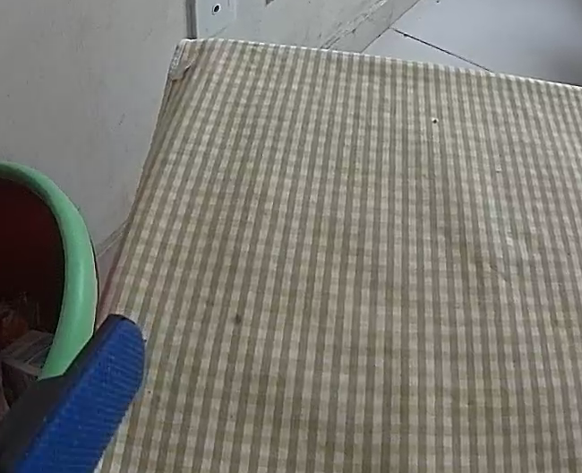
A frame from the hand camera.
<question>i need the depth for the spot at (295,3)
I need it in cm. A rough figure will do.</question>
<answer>about 91 cm</answer>
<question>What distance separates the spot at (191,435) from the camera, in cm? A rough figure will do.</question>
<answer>about 29 cm</answer>
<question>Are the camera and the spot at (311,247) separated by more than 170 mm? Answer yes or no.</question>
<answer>yes</answer>
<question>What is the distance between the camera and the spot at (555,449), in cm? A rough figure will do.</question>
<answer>about 28 cm</answer>
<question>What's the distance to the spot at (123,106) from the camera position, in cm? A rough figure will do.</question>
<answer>about 69 cm</answer>
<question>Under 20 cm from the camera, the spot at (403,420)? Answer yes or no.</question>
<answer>no</answer>
